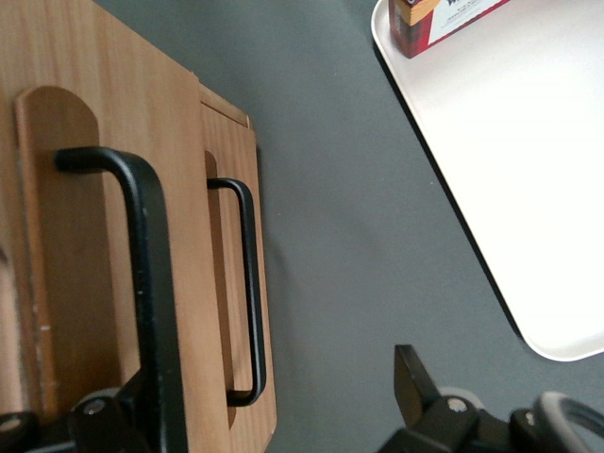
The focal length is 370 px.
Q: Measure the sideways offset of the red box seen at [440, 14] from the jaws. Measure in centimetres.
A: Right by 11.5 centimetres
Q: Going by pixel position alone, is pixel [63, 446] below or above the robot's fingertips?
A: Below
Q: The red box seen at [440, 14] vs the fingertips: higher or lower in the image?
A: Higher
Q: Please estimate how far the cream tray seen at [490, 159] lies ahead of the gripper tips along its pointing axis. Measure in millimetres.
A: ~197 millimetres
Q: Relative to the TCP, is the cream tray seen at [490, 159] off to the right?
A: Yes
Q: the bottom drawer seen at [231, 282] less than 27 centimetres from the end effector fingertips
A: Yes
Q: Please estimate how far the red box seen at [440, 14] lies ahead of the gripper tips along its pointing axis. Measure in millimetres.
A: ~159 millimetres
